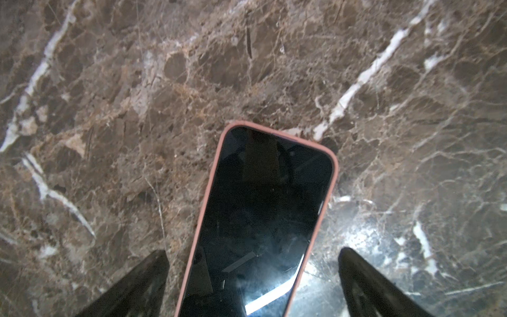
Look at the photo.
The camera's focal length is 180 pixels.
Query: Name the horizontal side of the phone seen at (273, 175), as seen in the picture, where the gripper is.
Result: Left.
Query: To place the pink case seen at (236, 122) at the phone seen at (273, 175), would a person move it down or up in the picture?
Result: Down.
